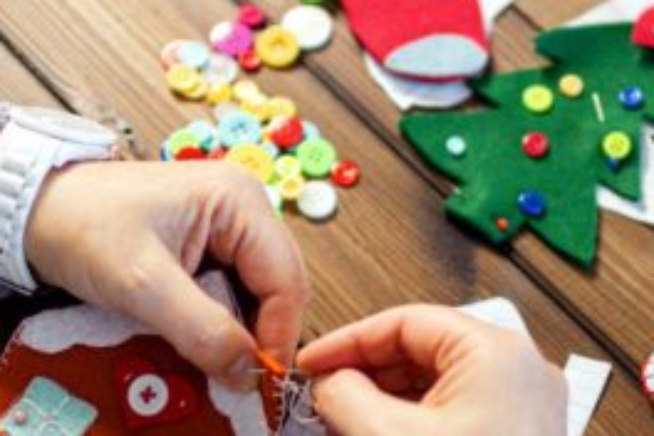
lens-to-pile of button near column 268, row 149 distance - 64 centimetres
